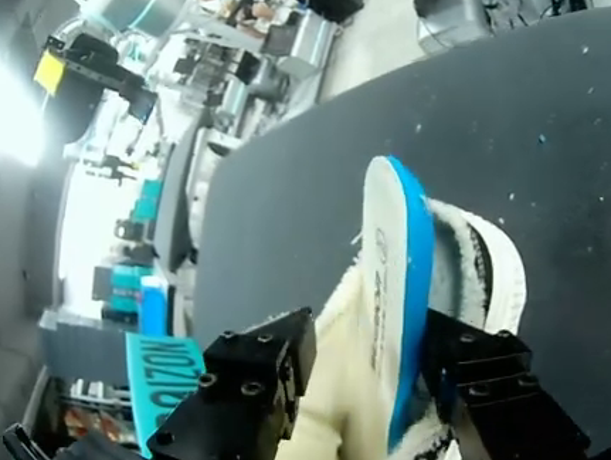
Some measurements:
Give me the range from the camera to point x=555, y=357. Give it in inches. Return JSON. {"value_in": 3.7}
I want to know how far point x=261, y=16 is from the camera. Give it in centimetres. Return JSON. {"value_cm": 216.4}
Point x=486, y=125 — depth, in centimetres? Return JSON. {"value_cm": 14.4}
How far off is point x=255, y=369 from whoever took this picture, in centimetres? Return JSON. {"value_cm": 7.5}
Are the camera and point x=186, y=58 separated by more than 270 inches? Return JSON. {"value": false}
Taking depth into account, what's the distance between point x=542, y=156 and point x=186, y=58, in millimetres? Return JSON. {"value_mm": 3797}
